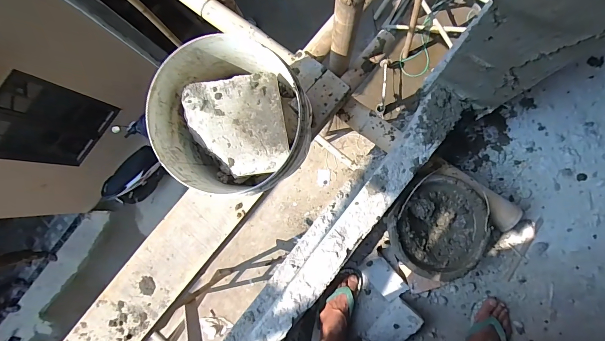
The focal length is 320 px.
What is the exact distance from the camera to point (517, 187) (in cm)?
92.5

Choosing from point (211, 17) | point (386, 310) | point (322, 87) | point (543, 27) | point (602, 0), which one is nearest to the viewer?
point (602, 0)

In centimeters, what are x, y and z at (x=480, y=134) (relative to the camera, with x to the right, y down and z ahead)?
(53.3, -10.8, 95.3)

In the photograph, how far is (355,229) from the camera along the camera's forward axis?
757 millimetres

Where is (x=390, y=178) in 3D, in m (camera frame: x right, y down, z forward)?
(0.206, 0.018, 0.748)

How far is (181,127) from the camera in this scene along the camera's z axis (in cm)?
69.5

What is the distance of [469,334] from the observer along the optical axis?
0.901 m

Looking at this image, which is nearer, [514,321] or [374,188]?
[374,188]

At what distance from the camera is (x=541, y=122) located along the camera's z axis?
3.066ft

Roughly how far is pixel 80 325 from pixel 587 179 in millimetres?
1500

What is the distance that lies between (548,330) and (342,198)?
2.246 feet

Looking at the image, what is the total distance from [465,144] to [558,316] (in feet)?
1.797

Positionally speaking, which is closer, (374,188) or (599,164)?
(374,188)

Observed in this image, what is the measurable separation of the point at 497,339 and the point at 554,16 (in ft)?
2.714

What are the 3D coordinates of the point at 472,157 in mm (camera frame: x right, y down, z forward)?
(502, -40, 939)

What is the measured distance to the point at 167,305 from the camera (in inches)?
34.96

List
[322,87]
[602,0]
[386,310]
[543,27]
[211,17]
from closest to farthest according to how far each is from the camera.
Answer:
[602,0]
[543,27]
[322,87]
[386,310]
[211,17]

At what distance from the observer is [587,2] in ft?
1.169

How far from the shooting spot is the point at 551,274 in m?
0.904

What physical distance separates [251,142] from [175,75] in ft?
0.645

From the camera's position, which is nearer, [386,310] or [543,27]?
[543,27]

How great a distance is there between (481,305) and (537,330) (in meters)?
0.174

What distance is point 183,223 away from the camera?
0.892 m
